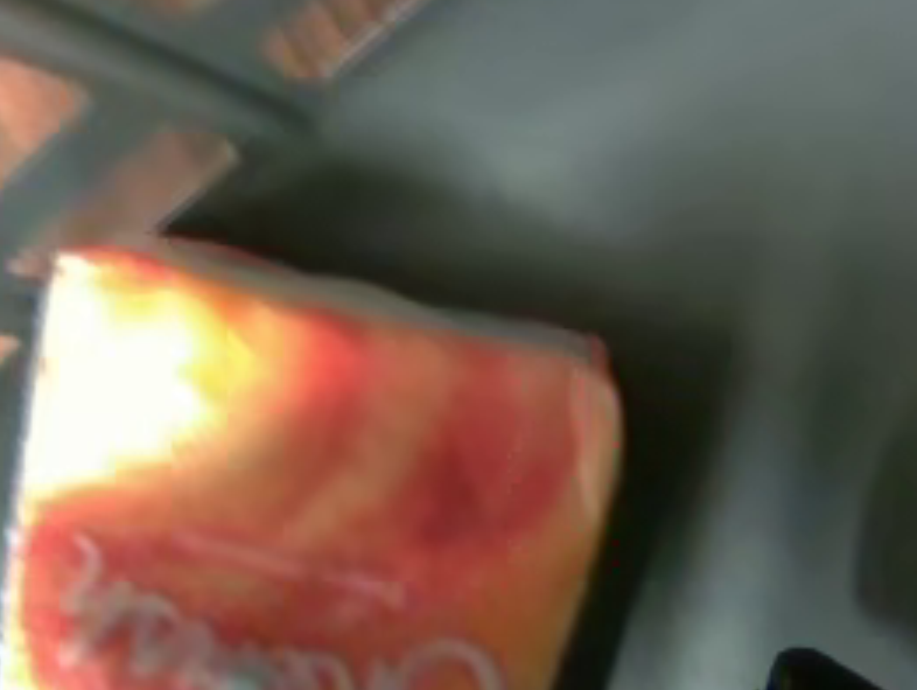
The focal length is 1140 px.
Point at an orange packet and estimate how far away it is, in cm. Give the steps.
Location: (320, 460)
Edge pixels: (8, 579), (549, 672)
Span in pixels = √((549 - 8)² + (672 - 579)²) = 549 px
Actual span ≈ 5.0 cm
Depth = focal length · actual span / span in pixels = 1140 · 5.0 / 549 = 10.4 cm
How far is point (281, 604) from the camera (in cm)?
10.1
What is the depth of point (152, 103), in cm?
10.5
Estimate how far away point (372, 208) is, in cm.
12.7
